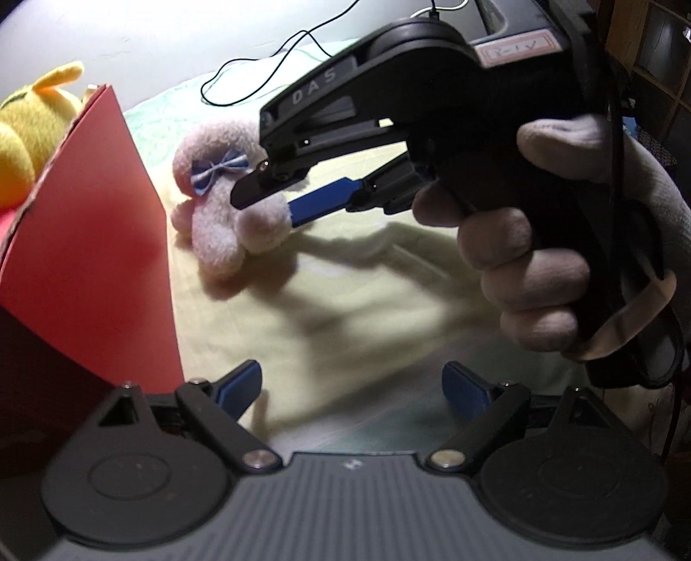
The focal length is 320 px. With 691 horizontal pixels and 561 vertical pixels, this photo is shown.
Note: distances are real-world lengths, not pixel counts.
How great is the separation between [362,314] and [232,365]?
0.261ft

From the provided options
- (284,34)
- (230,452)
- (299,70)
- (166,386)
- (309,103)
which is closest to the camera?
(230,452)

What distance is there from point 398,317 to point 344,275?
43mm

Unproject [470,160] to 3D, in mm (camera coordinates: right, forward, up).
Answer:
(40, 103, 45)

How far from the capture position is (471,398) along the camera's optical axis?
0.352 feet

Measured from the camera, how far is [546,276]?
0.310 ft

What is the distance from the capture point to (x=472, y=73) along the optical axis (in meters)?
0.08

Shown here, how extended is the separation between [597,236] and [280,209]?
163 millimetres

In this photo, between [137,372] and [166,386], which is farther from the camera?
[166,386]

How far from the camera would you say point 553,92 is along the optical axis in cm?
7.6

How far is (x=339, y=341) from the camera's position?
174mm

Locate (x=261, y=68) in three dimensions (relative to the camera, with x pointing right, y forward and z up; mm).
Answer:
(-165, 448, 382)

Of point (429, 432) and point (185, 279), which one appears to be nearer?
point (429, 432)

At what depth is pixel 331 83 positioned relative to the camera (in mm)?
89

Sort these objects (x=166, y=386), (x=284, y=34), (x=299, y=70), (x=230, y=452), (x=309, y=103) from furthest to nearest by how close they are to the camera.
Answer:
(x=284, y=34), (x=299, y=70), (x=166, y=386), (x=309, y=103), (x=230, y=452)

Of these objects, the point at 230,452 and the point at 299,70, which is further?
the point at 299,70

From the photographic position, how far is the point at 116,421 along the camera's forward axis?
6.8 centimetres

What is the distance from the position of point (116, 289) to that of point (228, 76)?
507mm

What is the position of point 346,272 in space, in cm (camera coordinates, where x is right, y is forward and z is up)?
(-0.7, 20.0, 1.0)

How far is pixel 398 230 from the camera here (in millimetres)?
220

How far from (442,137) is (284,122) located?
57mm

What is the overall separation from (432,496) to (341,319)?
0.14 m

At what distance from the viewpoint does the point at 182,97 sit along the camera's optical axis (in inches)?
16.18
